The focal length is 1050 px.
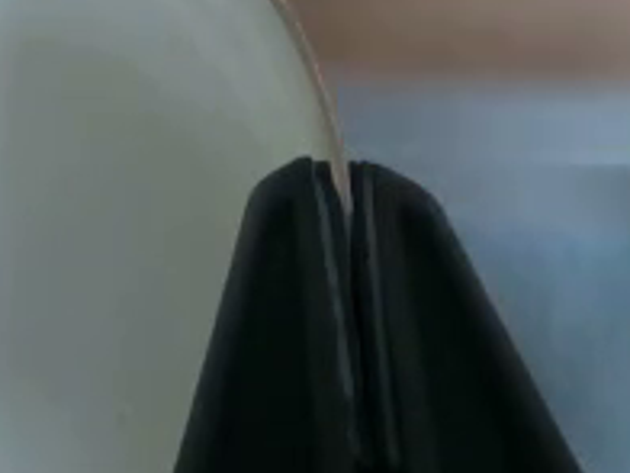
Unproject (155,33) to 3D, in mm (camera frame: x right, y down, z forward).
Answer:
(-26, -33, 172)

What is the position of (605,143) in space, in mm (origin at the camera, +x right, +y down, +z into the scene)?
(141, -46, 519)

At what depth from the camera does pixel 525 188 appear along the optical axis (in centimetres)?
79.4

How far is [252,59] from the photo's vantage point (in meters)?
0.158

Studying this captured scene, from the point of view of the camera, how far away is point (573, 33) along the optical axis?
0.562 ft

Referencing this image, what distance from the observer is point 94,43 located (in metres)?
0.177

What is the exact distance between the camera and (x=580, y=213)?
0.782m

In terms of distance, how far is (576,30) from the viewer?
0.561 ft

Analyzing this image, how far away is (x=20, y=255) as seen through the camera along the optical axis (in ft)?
0.593

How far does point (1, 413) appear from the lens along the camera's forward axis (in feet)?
0.585

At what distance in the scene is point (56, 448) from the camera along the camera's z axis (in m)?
0.175
